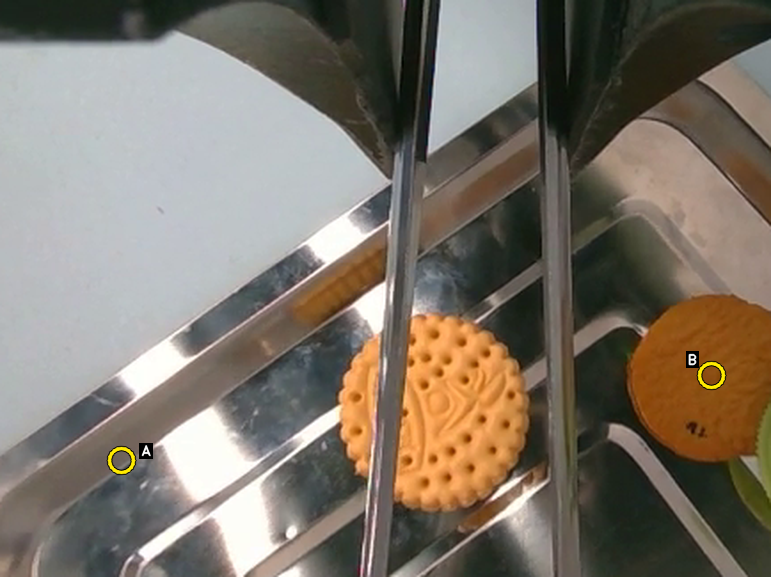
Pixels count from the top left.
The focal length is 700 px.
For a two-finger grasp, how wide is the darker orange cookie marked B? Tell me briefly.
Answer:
My estimate is 1.3 in.
